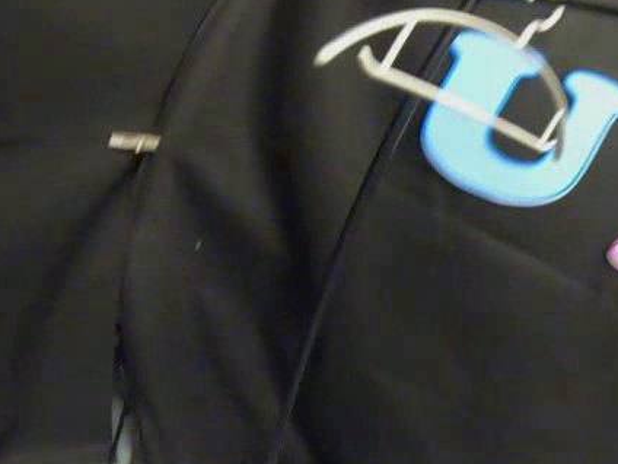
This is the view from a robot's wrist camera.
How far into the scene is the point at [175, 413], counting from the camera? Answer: Along the camera's viewing axis, the point at [175, 413] is 109.9 cm out.
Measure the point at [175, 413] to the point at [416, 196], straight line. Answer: distance from the point at [175, 413] to the point at [416, 196] is roughly 84.8 cm
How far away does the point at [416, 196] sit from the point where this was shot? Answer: The range from the camera to the point at [416, 196] is 79.1 cm.
